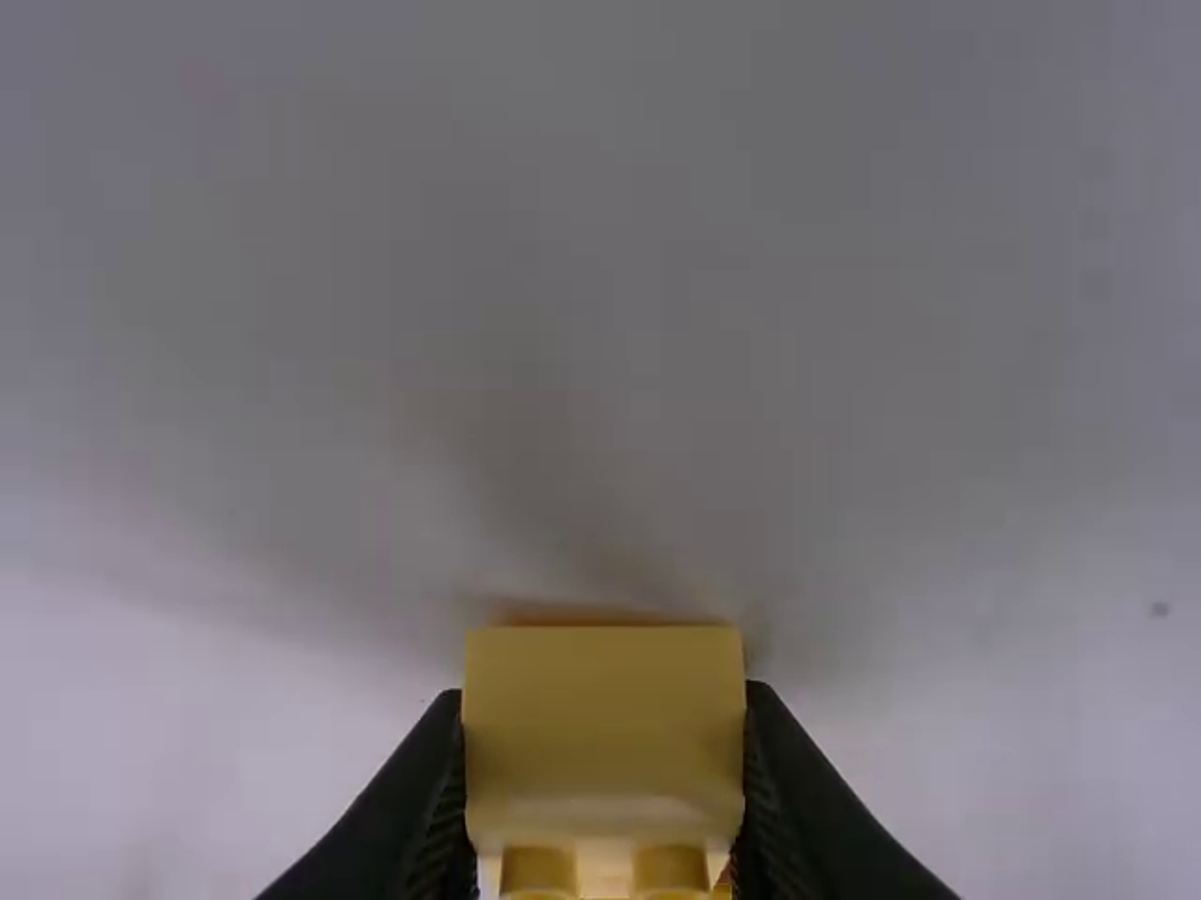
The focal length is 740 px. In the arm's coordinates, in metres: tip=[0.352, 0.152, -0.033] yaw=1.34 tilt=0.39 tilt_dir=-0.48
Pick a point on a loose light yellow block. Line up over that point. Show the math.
Loose light yellow block: pixel (605, 734)
Going straight down, the gripper lands at: (608, 728)
Gap right in the image ~ 0.001 m
Gap up in the image ~ 0.014 m
Image right, in the arm's axes = (cos(yaw), sin(yaw)) = (cos(1.34), sin(1.34)) = (0.229, 0.973)
Image up, in the arm's axes = (-sin(yaw), cos(yaw)) = (-0.973, 0.229)
Move = gap right * image right + gap up * image up = 0.001 * (0.229, 0.973) + 0.014 * (-0.973, 0.229) = (-0.013, 0.004) m
Goal = tip + move = (0.352, 0.152) + (-0.013, 0.004) = (0.339, 0.156) m
Distance to move = sqrt((-0.013)**2 + 0.004**2) = 0.014 m
Lined up to begin with (within 0.02 m)? 0.014 < 0.02, so yes
